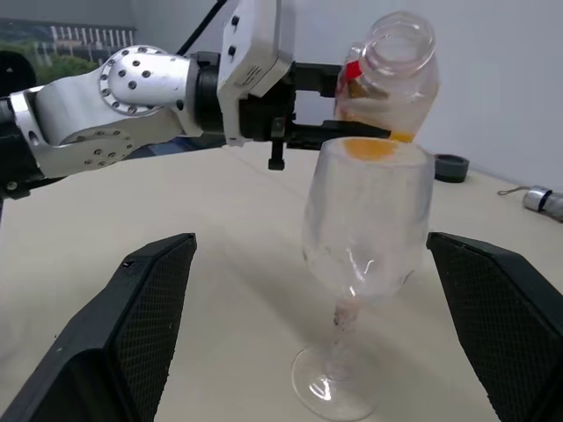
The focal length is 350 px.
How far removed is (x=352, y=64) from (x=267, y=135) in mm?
69

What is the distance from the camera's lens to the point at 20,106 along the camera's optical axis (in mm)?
220

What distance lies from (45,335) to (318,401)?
0.221 metres

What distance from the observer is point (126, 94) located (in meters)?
0.224

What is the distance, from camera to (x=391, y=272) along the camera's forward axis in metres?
0.173

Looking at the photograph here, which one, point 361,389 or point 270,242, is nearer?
point 361,389

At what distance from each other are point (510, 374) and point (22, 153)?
274 mm

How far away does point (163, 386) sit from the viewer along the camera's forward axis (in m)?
0.076

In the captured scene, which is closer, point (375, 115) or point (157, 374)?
point (157, 374)

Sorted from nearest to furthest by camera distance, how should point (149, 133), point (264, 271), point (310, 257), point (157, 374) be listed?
point (157, 374), point (310, 257), point (149, 133), point (264, 271)

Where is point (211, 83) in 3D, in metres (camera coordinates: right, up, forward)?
(-0.043, 0.083, 0.226)

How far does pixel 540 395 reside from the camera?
6.1 centimetres

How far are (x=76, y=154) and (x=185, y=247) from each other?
0.188 metres

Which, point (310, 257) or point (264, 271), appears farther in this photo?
point (264, 271)

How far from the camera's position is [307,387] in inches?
9.62

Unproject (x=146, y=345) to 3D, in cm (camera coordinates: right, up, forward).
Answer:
(-2.6, -2.6, 6.8)

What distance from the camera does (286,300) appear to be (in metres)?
0.326

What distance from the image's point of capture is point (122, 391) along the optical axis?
61mm

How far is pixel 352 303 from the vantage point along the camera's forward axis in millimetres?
200

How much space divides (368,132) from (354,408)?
0.185 meters

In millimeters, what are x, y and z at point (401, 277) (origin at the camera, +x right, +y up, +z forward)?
(64, -34, 178)

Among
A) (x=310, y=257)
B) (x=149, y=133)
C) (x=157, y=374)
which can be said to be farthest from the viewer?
(x=149, y=133)

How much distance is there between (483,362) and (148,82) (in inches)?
8.98
